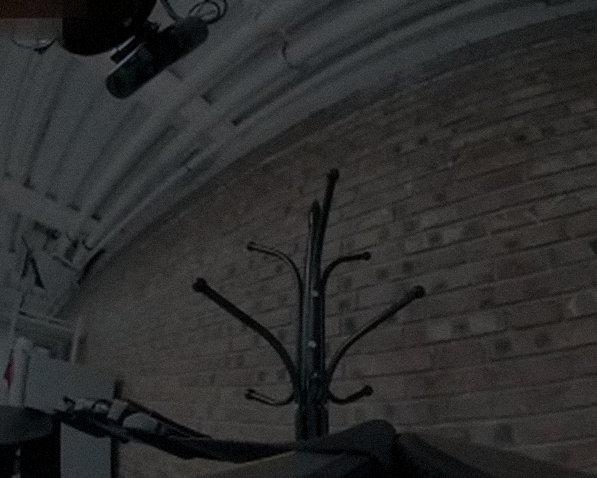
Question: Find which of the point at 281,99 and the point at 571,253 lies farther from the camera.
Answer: the point at 281,99

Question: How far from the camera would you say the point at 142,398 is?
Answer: 1.42 metres

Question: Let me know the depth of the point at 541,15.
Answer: 0.78 metres

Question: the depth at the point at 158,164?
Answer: 1.69 metres

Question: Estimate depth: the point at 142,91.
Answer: 1.51 metres

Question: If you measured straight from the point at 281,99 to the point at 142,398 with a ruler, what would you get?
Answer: 1.54 metres

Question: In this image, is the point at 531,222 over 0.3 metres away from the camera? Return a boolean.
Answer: true

